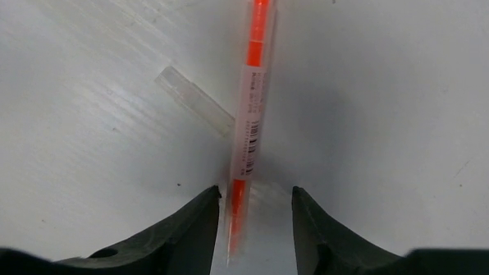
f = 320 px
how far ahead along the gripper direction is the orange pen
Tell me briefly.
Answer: Roughly 17 millimetres ahead of the tips.
